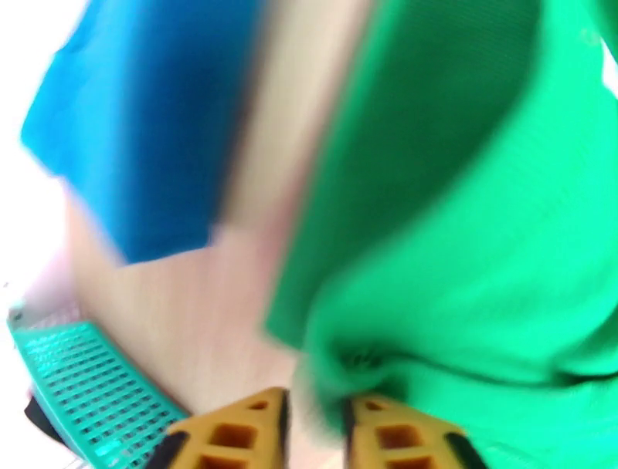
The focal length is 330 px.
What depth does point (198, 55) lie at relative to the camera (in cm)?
8.6

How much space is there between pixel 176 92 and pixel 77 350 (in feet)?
0.85

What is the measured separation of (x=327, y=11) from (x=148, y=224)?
0.320 feet

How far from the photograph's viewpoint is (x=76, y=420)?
15.1 cm

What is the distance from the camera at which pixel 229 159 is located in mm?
129

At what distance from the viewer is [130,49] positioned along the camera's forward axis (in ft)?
0.24

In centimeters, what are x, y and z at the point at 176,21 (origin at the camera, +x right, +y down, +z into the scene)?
(-4.2, -6.8, 7.5)

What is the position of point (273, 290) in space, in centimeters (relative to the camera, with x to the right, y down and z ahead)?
(-1.7, 2.1, 13.9)

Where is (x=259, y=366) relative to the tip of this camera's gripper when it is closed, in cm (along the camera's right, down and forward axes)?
(-3.1, 1.8, 7.2)

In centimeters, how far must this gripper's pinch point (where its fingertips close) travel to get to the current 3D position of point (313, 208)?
6.5

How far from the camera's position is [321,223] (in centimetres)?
11.5

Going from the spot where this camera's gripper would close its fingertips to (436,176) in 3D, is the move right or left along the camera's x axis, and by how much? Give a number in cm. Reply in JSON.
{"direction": "right", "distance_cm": 3.2}

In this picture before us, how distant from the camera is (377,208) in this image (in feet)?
0.32

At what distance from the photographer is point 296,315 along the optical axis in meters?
0.13

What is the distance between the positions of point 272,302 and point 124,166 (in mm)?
84

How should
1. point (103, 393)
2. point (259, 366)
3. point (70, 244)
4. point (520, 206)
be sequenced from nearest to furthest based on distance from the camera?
point (520, 206)
point (259, 366)
point (103, 393)
point (70, 244)

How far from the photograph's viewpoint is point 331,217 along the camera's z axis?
11.1 centimetres

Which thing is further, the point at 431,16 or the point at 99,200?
the point at 99,200

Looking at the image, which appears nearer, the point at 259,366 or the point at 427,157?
the point at 427,157

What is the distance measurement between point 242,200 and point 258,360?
8.4 centimetres

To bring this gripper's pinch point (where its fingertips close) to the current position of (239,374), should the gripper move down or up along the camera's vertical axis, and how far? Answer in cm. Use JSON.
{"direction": "down", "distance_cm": 2.9}

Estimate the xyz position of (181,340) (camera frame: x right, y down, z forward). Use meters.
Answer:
(-0.085, 0.064, 0.190)

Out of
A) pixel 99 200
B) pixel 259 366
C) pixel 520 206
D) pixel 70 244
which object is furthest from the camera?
pixel 70 244

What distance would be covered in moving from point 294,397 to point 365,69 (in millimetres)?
155

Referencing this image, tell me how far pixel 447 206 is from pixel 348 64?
0.188 feet

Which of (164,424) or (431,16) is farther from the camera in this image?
(164,424)

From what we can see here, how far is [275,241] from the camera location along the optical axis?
0.432 ft
